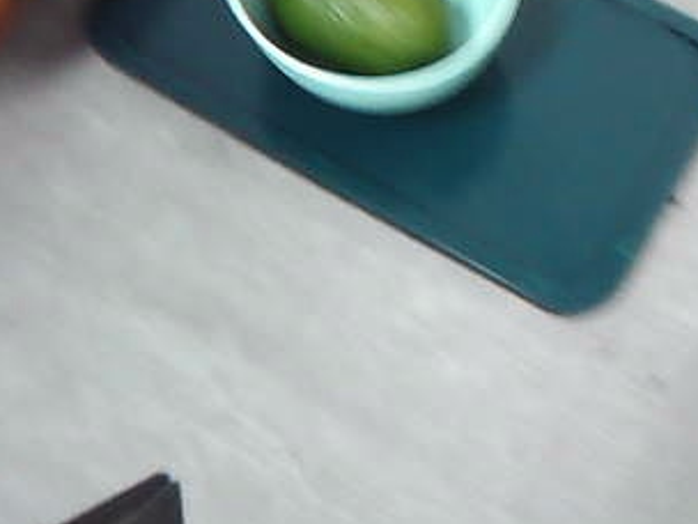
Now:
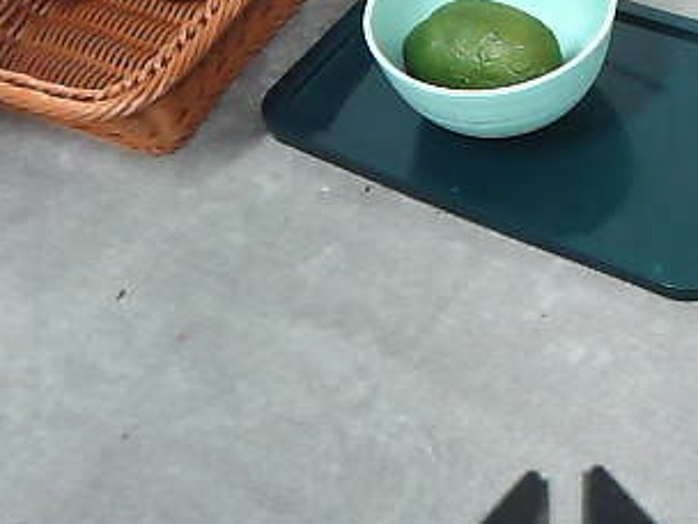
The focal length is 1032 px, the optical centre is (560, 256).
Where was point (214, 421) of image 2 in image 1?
[55, 431]
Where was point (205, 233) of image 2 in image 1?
[25, 186]
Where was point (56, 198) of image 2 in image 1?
out of view
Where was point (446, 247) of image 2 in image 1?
[313, 230]
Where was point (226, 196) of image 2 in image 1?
[47, 137]
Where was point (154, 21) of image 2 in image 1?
out of view
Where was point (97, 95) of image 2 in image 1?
out of view
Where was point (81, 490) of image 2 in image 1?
out of view
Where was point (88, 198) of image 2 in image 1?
out of view
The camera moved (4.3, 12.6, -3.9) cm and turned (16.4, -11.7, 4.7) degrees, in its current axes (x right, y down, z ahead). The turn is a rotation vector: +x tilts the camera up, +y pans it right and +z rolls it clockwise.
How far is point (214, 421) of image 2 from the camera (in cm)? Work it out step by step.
Same point in image 1: (55, 431)
Lens distortion: small
Corrected for the turn = (55, 431) rotated by (-16.4, 11.7, -4.7) degrees = (289, 768)
Disparity in y = 768 - 421 = 347 px
Pixels from centre = 768 - 256 = 512 px
Depth = (focal length * move down - pixels from centre * move ahead) / disparity = (1032 * 12.6 - 512 * (-3.9)) / 347 = (13003.2 - (-1996.8)) / 347 = 15000 / 347 = 43.2 cm
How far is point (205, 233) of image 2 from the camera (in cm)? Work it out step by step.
Same point in image 1: (25, 186)
Lens distortion: small
Corrected for the turn = (25, 186) rotated by (-16.4, 11.7, -4.7) degrees = (269, 514)
Disparity in y = 514 - 233 = 281 px
Pixels from centre = 514 - 256 = 258 px
Depth = (focal length * move down - pixels from centre * move ahead) / disparity = (1032 * 12.6 - 258 * (-3.9)) / 281 = (13003.2 - (-1006.2)) / 281 = 14009.4 / 281 = 49.9 cm
